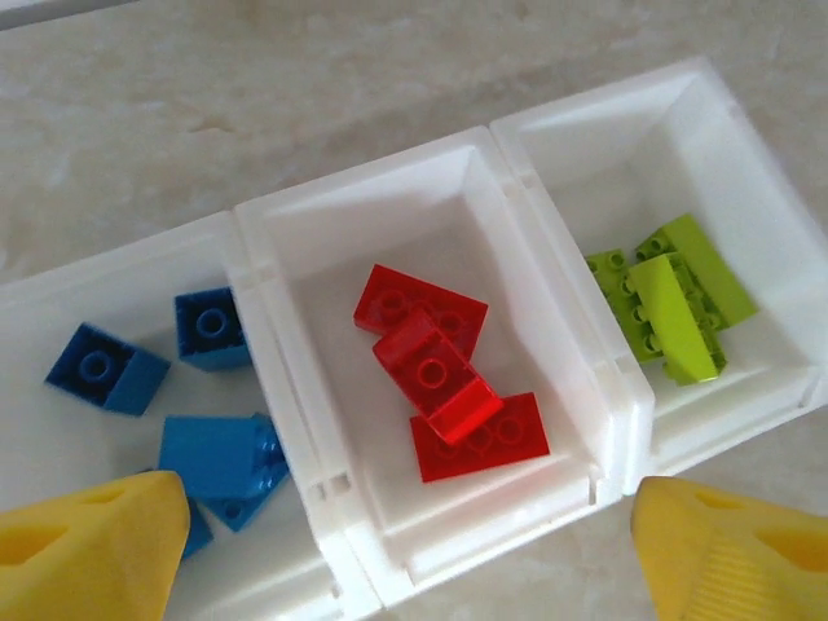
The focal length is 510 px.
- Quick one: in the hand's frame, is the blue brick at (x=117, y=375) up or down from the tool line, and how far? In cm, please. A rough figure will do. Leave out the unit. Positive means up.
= -6
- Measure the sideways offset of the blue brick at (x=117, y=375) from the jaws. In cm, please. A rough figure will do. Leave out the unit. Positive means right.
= -14
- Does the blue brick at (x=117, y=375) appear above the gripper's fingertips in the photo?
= Yes.
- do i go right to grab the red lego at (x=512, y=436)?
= Yes.
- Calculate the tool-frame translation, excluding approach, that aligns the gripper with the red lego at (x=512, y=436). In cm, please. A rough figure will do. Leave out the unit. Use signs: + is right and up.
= (5, -9)
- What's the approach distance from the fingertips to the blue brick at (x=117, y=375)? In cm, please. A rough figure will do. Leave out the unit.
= 13
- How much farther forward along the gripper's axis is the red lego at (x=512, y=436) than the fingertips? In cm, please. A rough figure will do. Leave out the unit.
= 13
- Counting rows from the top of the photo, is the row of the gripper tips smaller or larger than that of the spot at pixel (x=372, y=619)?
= Smaller.
